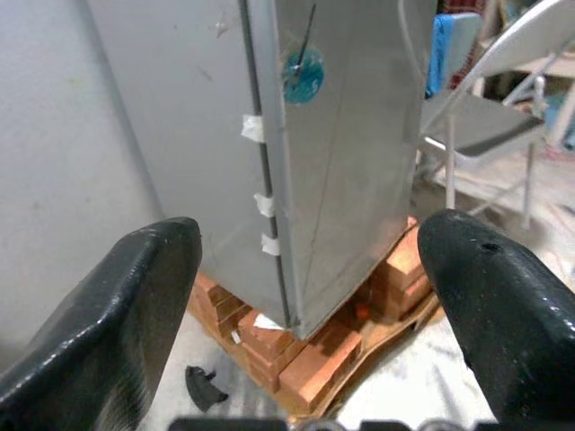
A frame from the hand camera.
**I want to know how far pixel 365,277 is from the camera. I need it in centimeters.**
87.4 centimeters

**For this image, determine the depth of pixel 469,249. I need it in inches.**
3.1 inches

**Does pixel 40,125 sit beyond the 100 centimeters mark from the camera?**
no

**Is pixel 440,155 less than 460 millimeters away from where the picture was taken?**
no

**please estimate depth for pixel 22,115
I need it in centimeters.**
70.6 centimeters

